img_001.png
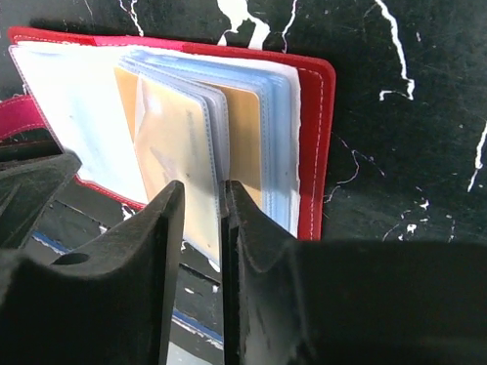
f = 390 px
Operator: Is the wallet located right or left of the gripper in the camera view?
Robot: Left
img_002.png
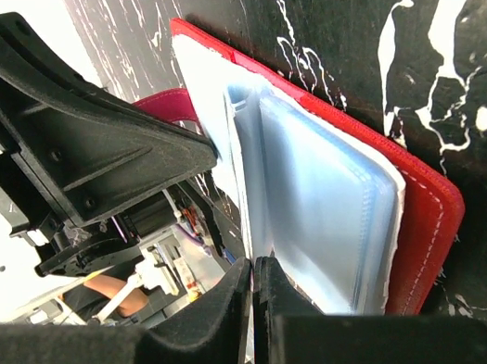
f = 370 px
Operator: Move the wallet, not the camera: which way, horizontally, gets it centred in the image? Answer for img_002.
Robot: Left
